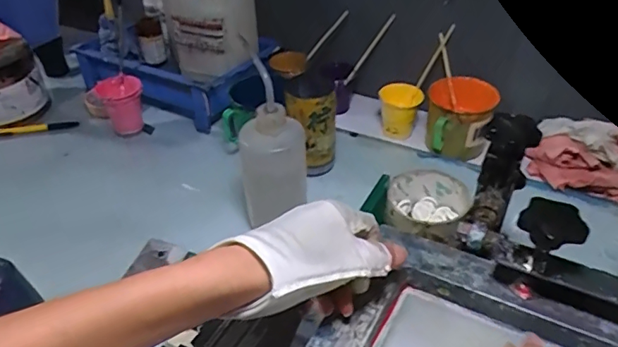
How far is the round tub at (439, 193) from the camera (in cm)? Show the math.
Opposite edges: (386, 201), (472, 201)
Physical size ~ 8.9 cm
Apparent size = 472 - 386 = 86 px
Focal length ~ 490 px
Distance = focal length * physical size / apparent size = 490 * 8.9 / 86 = 50.7 cm
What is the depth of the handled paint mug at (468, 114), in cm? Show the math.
Opposite edges: (462, 76), (463, 161)
Physical size ~ 12.4 cm
Apparent size = sqrt((463 - 462)**2 + (161 - 76)**2) = 85 px
Distance = focal length * physical size / apparent size = 490 * 12.4 / 85 = 71.5 cm
